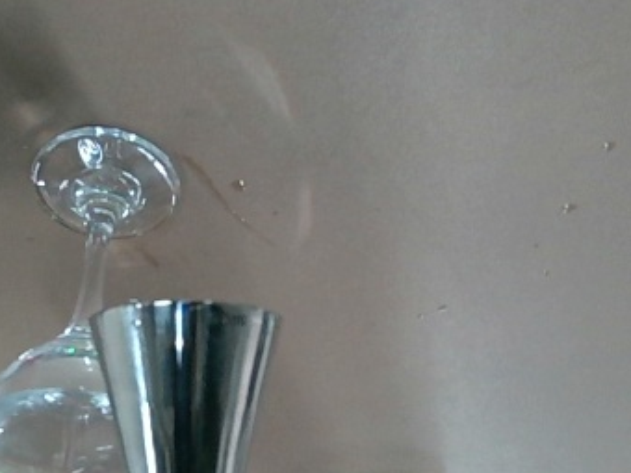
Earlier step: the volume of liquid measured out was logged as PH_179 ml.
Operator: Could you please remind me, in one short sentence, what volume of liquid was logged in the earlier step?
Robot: The logged volume of liquid was PH_179 ml.
Operator: How far back from the lens is pixel (527, 440) (cm)?
Robot: about 57.6 cm
Operator: Estimate how far from the lens the steel jigger @ (188, 392) is. Answer in cm.
Robot: about 13.4 cm
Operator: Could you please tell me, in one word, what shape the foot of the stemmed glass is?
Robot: Round
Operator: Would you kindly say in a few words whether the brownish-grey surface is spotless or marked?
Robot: Marked with small specks
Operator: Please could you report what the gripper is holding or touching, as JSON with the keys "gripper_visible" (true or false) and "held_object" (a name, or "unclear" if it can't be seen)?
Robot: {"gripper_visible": false, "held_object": "unclear"}
